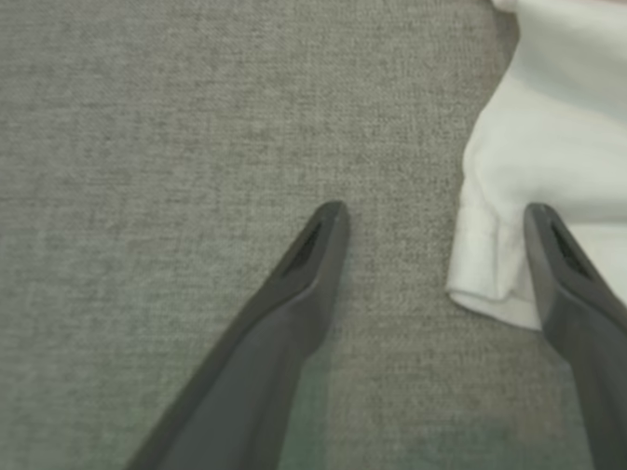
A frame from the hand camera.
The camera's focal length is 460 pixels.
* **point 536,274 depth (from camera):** 8.3 cm
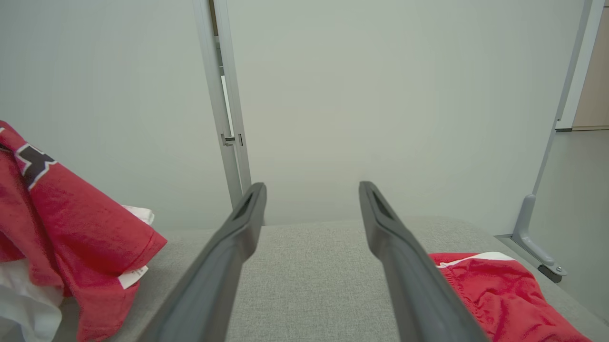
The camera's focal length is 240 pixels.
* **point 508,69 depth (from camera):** 63.4 cm
